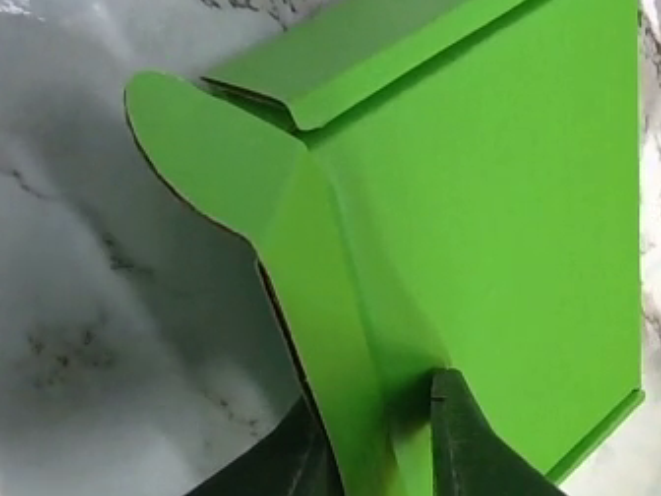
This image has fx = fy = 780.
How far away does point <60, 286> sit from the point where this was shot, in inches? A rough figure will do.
Around 5 inches.
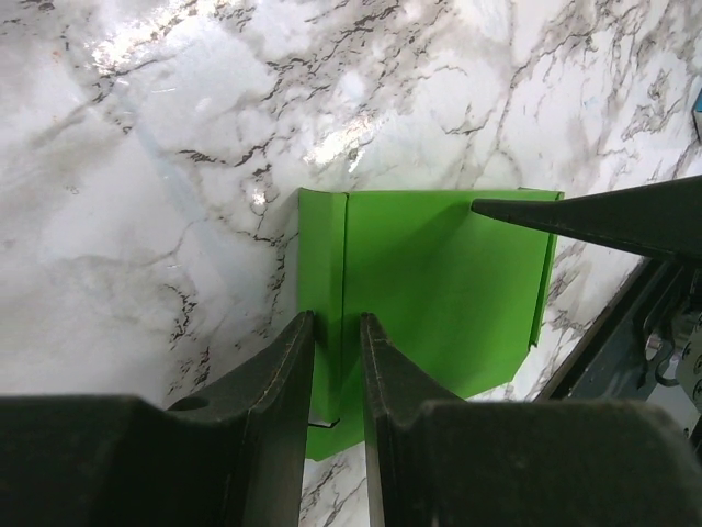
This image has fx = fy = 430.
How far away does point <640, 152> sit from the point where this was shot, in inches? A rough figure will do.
Around 12 inches.
